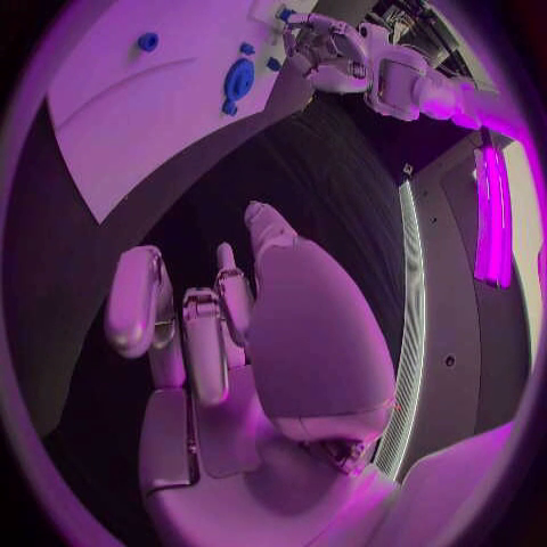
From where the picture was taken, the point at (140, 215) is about 19 cm away.
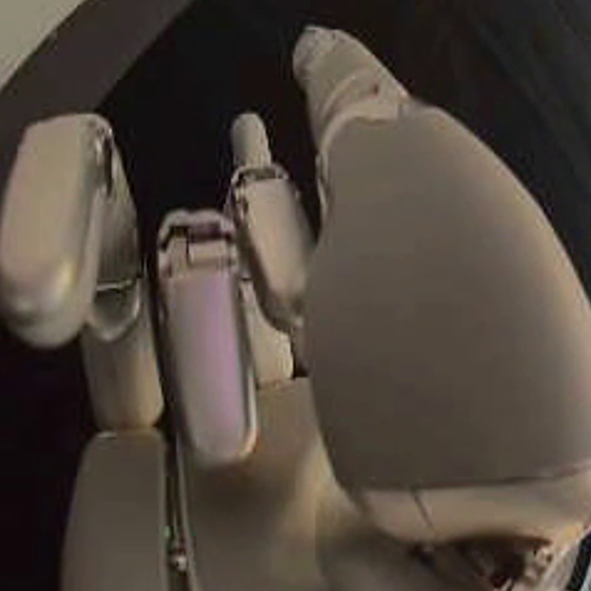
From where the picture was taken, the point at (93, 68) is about 21 cm away.
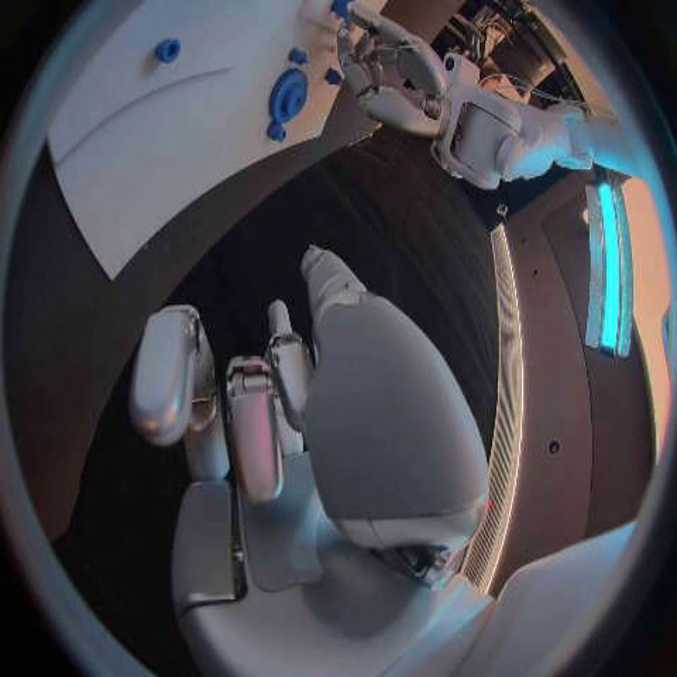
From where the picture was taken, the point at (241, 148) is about 17 cm away.
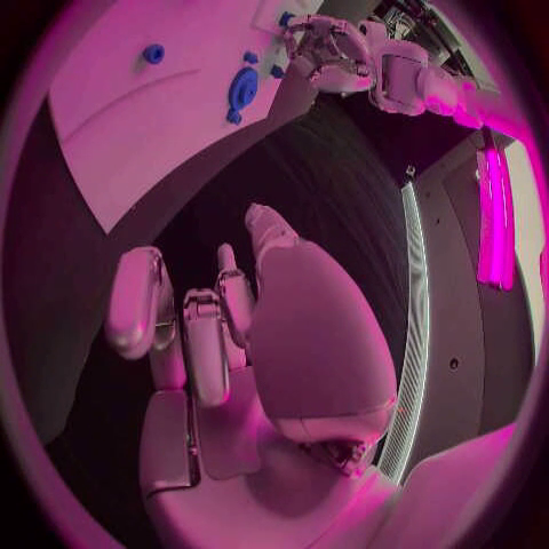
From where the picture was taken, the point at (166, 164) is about 16 cm away.
